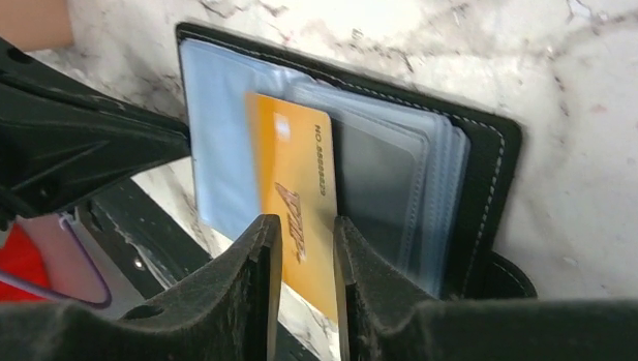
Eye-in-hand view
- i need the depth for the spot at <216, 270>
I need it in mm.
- around 96 millimeters
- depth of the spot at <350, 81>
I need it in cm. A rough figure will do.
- around 14 centimeters
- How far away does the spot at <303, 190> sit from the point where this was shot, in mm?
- around 167 millimeters
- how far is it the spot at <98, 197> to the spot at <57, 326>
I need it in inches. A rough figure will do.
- around 15 inches
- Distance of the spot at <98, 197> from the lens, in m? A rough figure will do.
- around 0.39 meters
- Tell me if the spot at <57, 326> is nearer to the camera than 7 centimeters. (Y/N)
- Y
